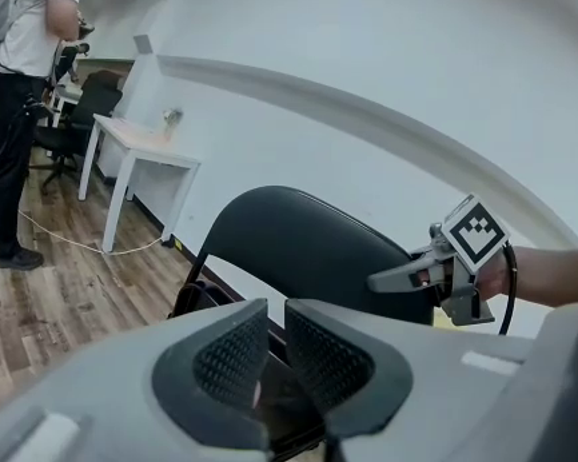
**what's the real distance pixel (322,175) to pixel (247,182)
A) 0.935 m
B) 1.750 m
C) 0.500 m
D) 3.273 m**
C)

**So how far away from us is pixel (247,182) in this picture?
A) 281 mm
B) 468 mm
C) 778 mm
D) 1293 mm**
D)

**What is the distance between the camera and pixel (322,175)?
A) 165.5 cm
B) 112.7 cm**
B)

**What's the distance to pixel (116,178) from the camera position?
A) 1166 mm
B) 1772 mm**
B)

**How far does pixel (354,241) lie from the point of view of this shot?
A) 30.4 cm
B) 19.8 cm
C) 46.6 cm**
A)

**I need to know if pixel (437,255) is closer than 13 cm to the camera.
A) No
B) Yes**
A)

